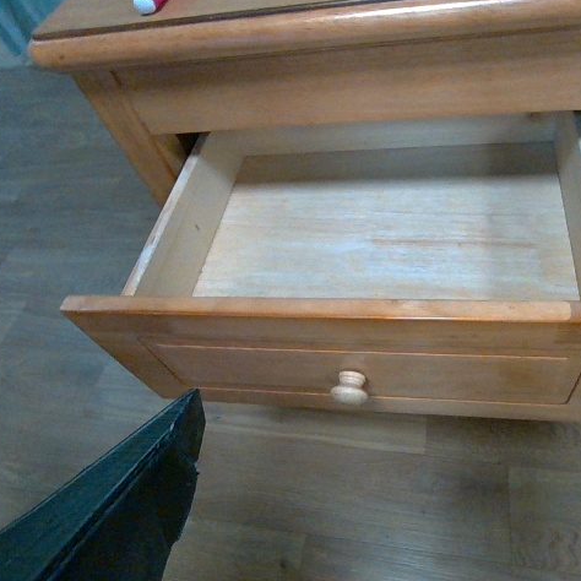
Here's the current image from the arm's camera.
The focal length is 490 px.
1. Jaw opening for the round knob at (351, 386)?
2.1 centimetres
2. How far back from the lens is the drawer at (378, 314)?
28.3 centimetres
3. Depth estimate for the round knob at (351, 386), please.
33.6 centimetres
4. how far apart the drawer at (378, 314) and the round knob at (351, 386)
7.6 centimetres
